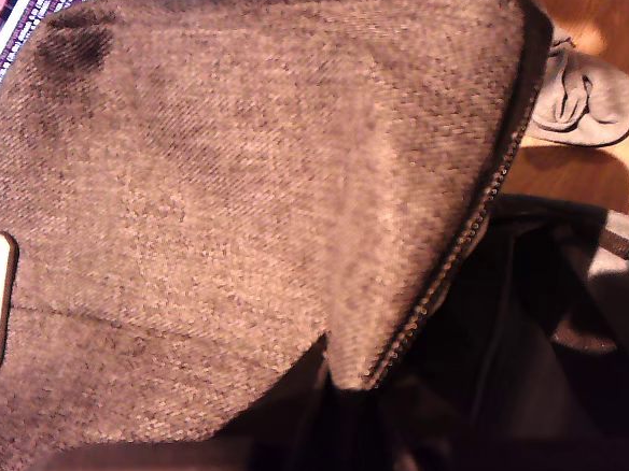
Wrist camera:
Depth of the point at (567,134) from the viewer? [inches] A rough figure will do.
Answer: 13
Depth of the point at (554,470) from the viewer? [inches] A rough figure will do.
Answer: 2
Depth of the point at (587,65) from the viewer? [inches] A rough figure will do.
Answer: 13
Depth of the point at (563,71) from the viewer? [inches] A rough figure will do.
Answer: 14
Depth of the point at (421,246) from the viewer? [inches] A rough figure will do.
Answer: 4
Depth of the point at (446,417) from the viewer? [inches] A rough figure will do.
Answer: 3
